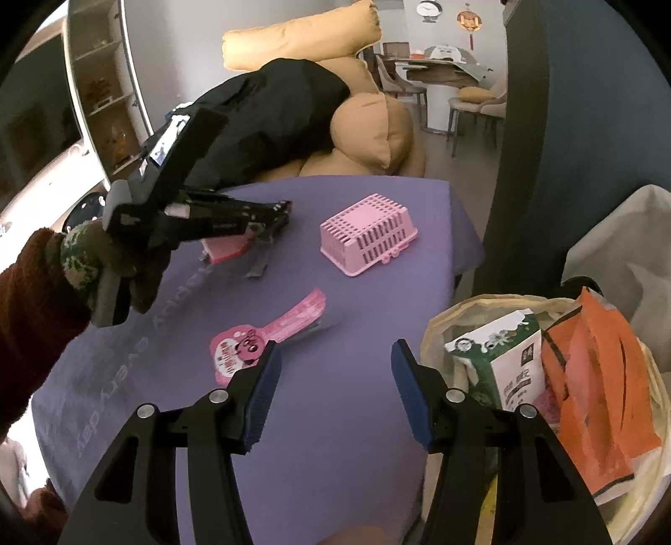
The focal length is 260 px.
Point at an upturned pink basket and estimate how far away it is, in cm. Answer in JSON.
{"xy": [369, 235], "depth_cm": 21.5}
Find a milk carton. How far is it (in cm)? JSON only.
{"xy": [503, 361], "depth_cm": 12.9}
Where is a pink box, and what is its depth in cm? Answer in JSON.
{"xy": [224, 250], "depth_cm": 27.7}
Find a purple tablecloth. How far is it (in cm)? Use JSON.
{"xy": [336, 419], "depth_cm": 14.2}
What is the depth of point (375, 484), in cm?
10.9
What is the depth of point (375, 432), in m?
0.13
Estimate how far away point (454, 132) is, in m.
1.83
